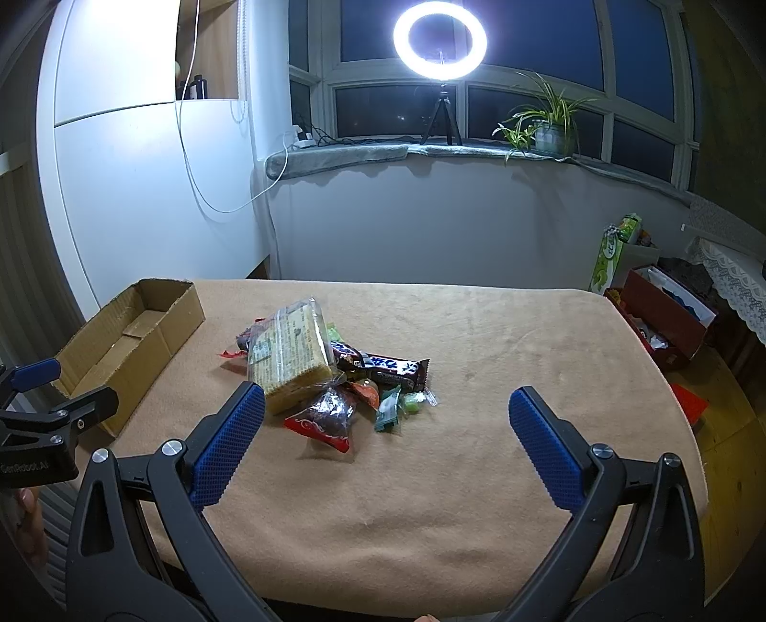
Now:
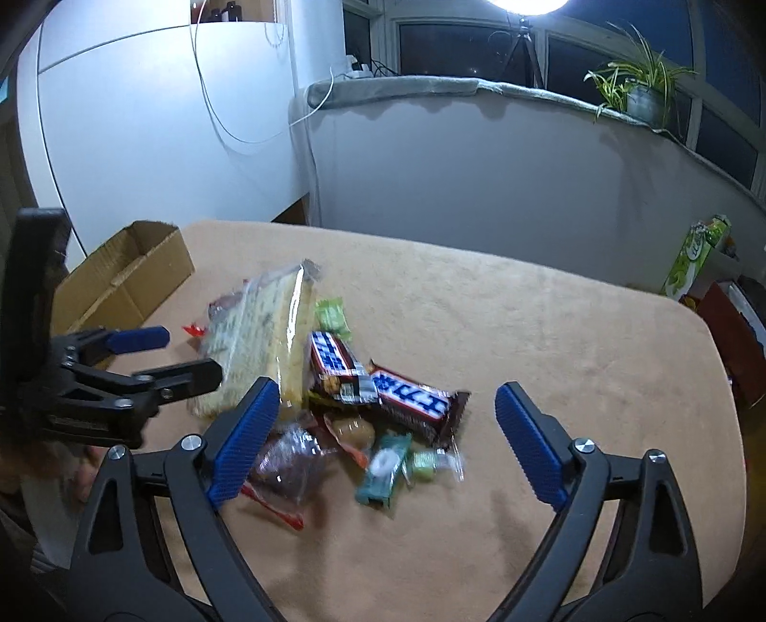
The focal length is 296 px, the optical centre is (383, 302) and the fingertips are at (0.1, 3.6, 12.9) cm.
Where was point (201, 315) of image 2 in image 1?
[230, 345]
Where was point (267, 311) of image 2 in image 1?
[298, 327]
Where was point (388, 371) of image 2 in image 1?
[376, 356]
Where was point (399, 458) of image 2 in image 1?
[396, 400]
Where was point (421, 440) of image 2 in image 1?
[406, 388]
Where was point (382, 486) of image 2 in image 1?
[391, 414]
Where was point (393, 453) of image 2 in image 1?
[391, 398]
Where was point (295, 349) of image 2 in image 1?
[324, 345]
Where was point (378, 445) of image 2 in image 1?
[381, 395]
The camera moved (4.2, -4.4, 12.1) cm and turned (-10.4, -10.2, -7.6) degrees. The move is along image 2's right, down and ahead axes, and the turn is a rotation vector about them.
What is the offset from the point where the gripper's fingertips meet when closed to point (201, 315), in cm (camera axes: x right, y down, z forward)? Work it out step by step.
In image 1: (230, 345)
Lens distortion: large, but it has little effect on this depth
Without the rotation = (230, 345) rotated by (10.4, 10.2, 7.6) degrees = (292, 274)
Parallax in x = 292 - 201 = 91 px
Pixels from centre = 292 - 383 = -91 px
Depth = (focal length × move right - pixels from centre × move ahead) / parallax = (296 × 4.2 - (-91) × 12.1) / 91 = (1243.2 - (-1101.1)) / 91 = 2344.3 / 91 = 25.8 cm
Right of the camera ≈ -18.5 cm
Down from the camera ≈ 1.3 cm
From the fingertips = (right, down, depth) - fingertips = (-18.5, 1.3, 25.8) - (0.1, 3.6, 12.9) = (-18.6, -2.3, 12.9) cm
If I closed now, would that point be between the fingertips? no
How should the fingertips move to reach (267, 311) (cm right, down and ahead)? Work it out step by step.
In image 1: (298, 327)
Lens distortion: small
Without the rotation = (298, 327) rotated by (10.4, 10.2, 7.6) degrees = (354, 265)
Parallax in x = 354 - 267 = 87 px
Pixels from centre = 354 - 383 = -29 px
Depth = (focal length × move right - pixels from centre × move ahead) / parallax = (296 × 4.2 - (-29) × 12.1) / 87 = (1243.2 - (-350.9)) / 87 = 1594.1 / 87 = 18.3 cm
Right of the camera ≈ -7.6 cm
Down from the camera ≈ 0.6 cm
From the fingertips = (right, down, depth) - fingertips = (-7.6, 0.6, 18.3) - (0.1, 3.6, 12.9) = (-7.7, -3.0, 5.4) cm
If I closed now, would that point be between the fingertips? no
